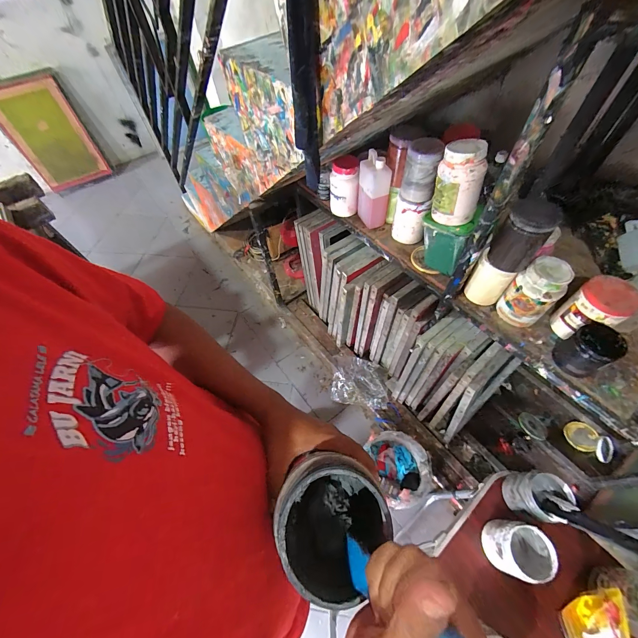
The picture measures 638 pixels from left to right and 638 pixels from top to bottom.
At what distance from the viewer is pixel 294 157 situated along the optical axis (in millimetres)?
702

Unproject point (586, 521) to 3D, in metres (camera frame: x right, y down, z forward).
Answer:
(0.445, 0.337, 0.495)

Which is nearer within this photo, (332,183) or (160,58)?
(332,183)

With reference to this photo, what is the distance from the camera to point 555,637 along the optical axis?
53.3 cm

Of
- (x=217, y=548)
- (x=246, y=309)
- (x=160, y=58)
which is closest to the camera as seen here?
(x=217, y=548)

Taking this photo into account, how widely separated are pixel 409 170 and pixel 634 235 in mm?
598

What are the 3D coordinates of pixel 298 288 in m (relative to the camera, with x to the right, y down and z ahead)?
(-0.119, -0.177, 1.701)

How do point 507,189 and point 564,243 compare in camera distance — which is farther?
point 564,243

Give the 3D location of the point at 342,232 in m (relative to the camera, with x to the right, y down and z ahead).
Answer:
(0.093, -0.345, 1.180)

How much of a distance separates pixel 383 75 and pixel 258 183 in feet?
1.985

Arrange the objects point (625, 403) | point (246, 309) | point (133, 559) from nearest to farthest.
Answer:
point (133, 559), point (625, 403), point (246, 309)

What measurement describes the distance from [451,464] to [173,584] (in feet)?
3.953

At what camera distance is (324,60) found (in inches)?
18.32

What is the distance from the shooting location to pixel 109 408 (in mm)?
196

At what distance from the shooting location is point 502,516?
1.967ft

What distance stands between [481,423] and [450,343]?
64.8cm

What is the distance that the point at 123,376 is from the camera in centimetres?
22.4

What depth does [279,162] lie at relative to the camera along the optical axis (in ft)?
2.506

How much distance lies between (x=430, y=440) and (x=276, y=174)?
44.35 inches

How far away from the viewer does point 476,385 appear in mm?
851

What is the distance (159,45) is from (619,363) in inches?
68.32

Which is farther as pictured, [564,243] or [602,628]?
[564,243]

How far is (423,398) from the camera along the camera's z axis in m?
1.165
